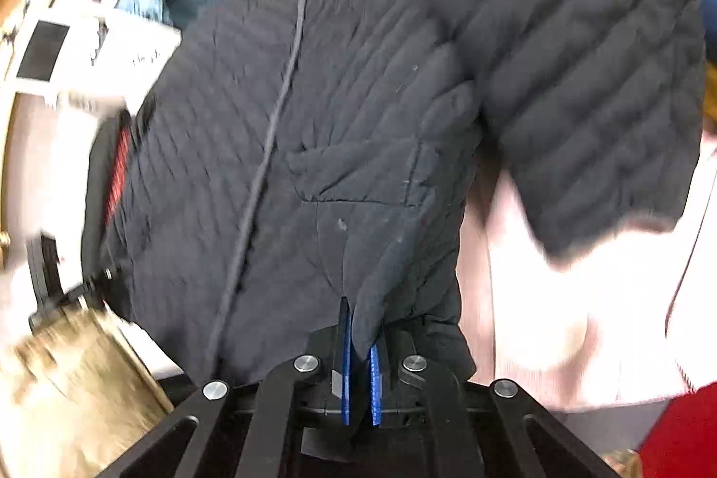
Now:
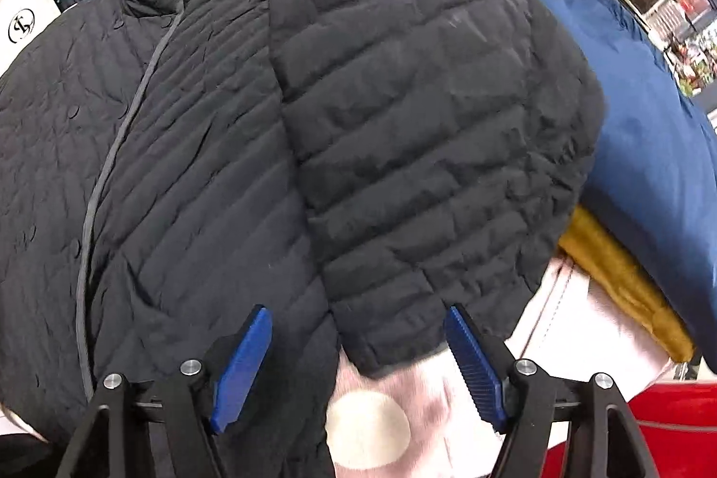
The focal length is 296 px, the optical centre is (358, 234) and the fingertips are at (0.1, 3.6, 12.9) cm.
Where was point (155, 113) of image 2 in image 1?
[315, 44]
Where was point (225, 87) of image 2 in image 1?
[369, 6]
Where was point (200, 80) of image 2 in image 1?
[348, 9]
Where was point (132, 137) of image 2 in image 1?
[301, 65]
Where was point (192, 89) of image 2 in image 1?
[343, 17]
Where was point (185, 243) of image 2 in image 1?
[357, 105]
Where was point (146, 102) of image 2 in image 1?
[306, 40]
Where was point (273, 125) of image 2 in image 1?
[412, 10]
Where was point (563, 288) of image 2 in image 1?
out of view
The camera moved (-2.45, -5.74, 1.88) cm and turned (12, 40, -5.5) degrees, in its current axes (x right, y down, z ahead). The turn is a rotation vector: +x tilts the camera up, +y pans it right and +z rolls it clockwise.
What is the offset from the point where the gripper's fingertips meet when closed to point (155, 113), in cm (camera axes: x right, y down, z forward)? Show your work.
In image 1: (315, 44)
Lens distortion: too large to triangulate
Depth by eye ≈ 20.6 cm
Right of the camera ≈ -18.5 cm
Down from the camera ≈ -11.0 cm
From the fingertips = (right, down, depth) - fingertips = (-18.5, -11.0, 20.6) - (0.1, 3.6, 12.9) = (-18.6, -14.6, 7.7) cm
Between the fingers? no
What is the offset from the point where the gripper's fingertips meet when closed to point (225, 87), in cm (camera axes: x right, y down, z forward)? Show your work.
In image 1: (369, 6)
Lens distortion: too large to triangulate
Depth by eye ≈ 22.3 cm
Right of the camera ≈ -12.0 cm
Down from the camera ≈ -13.2 cm
From the fingertips = (right, down, depth) - fingertips = (-12.0, -13.2, 22.3) - (0.1, 3.6, 12.9) = (-12.1, -16.8, 9.4) cm
Between the fingers? no
